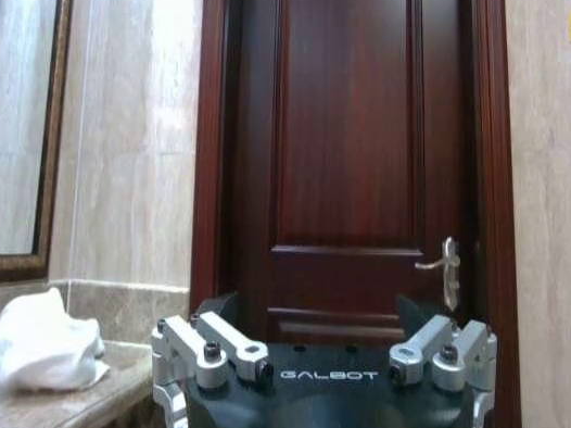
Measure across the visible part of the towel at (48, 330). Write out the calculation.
Actual size ~ 17.9 cm
Edges: (48, 290), (48, 389)
Size in the image = 389 - 290 = 99 px
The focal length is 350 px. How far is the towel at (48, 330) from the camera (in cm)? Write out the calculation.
Depth = focal length * actual size / size in the image = 350 * 17.9 / 99 = 63.3 cm
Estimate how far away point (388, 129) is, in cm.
100.1
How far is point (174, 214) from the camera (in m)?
0.956
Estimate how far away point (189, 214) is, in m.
0.951
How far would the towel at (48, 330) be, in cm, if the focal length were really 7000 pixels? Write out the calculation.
Depth = focal length * actual size / size in the image = 7000 * 17.9 / 99 = 1265.7 cm
